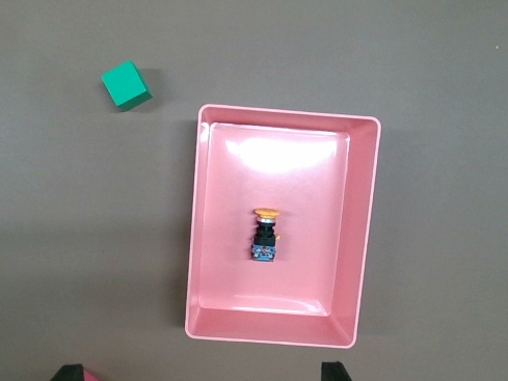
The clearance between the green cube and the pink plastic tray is 0.085 m.
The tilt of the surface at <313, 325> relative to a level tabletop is 85 degrees.
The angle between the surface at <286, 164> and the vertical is 89 degrees.
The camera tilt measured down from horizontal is 86 degrees.
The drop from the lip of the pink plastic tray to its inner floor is 0.091 m.
